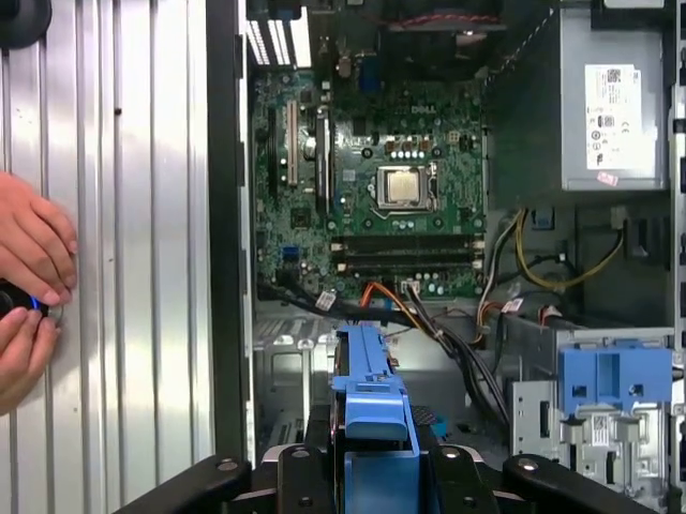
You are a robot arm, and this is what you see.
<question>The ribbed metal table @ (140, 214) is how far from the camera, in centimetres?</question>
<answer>46.7 cm</answer>
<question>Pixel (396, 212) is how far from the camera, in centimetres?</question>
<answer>45.3 cm</answer>
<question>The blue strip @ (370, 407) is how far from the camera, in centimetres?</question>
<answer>13.2 cm</answer>
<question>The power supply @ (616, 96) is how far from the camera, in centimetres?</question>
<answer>31.6 cm</answer>
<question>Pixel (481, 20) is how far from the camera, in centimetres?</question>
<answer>30.9 cm</answer>
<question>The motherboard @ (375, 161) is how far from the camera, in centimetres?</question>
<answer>45.4 cm</answer>
